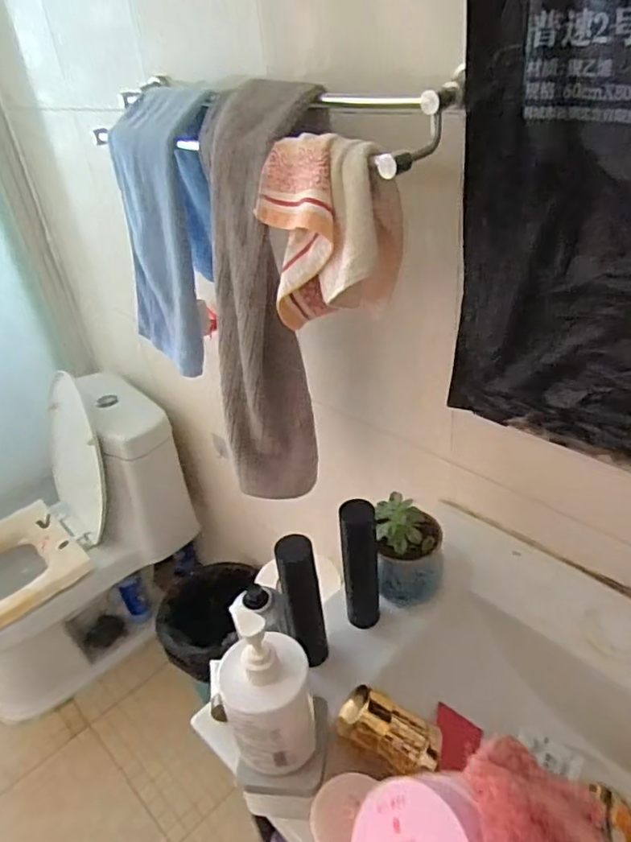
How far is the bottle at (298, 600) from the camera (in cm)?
65.5
